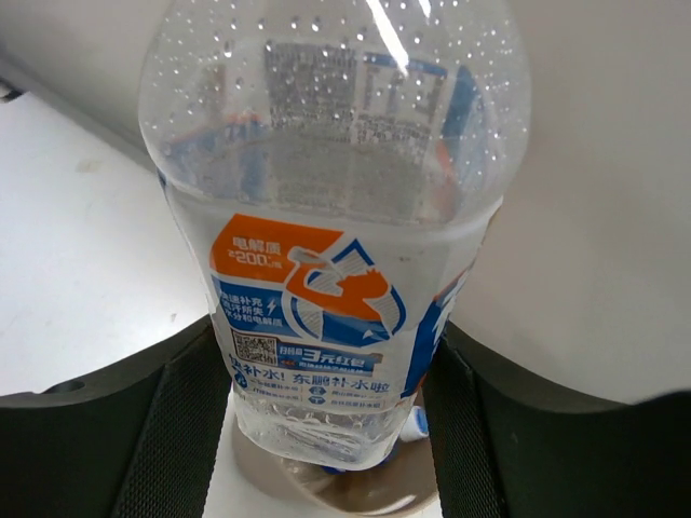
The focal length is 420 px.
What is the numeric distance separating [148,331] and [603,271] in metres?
0.55

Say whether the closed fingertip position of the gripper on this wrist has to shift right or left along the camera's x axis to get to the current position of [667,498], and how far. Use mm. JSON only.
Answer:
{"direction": "right", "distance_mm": 35}

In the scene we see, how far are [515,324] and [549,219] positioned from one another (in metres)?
0.20

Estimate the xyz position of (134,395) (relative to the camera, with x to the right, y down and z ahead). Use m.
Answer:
(-0.038, 0.023, 0.075)

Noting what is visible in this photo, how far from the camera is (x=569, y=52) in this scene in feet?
1.12

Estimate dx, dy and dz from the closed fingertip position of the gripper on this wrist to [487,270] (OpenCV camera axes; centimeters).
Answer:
(19.3, -1.0, 40.7)

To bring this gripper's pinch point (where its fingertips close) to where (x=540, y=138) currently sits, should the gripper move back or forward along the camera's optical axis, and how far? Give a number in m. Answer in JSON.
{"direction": "forward", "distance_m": 0.252}

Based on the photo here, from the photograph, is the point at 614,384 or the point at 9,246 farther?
the point at 614,384

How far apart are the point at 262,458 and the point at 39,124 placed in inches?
22.61

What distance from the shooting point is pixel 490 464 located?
7.3cm

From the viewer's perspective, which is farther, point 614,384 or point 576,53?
point 614,384

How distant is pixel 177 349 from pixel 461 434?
67 millimetres

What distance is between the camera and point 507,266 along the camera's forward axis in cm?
53.6

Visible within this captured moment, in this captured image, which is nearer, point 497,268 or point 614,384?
point 497,268

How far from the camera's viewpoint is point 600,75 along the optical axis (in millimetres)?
344

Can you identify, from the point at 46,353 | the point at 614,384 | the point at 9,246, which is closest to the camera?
the point at 46,353

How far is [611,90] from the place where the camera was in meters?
0.35

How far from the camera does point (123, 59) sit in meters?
0.57

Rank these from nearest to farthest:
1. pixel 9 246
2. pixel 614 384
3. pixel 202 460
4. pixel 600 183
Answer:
pixel 202 460
pixel 600 183
pixel 9 246
pixel 614 384

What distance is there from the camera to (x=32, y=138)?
60.2 centimetres

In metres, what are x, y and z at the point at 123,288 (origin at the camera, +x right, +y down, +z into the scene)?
(-0.292, 0.030, 0.551)

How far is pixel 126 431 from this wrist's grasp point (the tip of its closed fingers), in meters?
0.08

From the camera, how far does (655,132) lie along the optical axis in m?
0.35

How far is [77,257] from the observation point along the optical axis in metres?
0.55

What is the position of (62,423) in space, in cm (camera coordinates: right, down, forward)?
(-3.8, 2.1, 5.6)

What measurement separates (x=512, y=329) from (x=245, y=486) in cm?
41.9

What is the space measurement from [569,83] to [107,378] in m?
0.41
